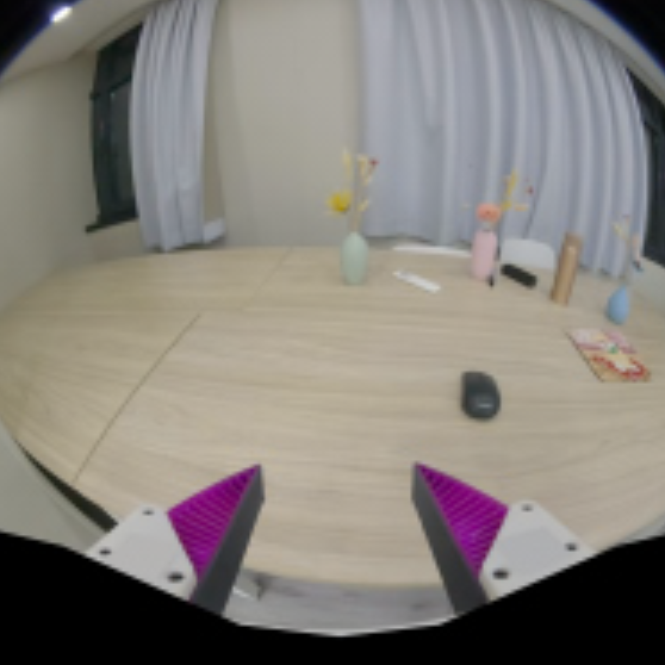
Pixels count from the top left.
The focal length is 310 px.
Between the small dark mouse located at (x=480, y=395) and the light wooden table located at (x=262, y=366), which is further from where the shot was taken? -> light wooden table
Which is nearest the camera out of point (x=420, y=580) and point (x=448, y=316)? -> point (x=420, y=580)
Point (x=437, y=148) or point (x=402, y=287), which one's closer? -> point (x=402, y=287)
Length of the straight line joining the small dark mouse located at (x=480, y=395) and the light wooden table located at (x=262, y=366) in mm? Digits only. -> 358
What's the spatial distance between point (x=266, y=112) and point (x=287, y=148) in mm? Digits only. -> 221
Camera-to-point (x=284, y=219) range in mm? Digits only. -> 1455
